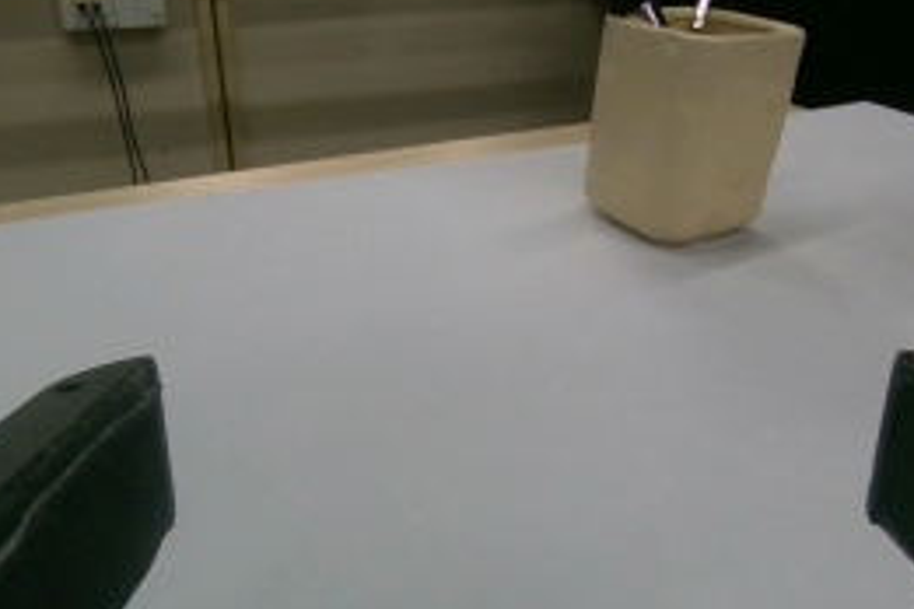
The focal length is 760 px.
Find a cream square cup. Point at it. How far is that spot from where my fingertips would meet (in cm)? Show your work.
Where the fingertips would meet: at (510, 387), depth: about 11.4 cm
Cream square cup: at (695, 85), depth: about 36.1 cm
Forward = object depth - fingertip depth = 36.1 - 11.4 = 24.7 cm
Right of the fingertips: about 10.9 cm
Down from the fingertips: about -12.7 cm
Total distance = sqrt(forward^2 + right^2 + down^2) = sqrt(24.7^2 + 10.9^2 + (-12.7)^2) = 29.8 cm
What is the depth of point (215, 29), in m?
1.42
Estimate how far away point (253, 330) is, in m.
0.33
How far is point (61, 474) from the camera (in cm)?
7.0
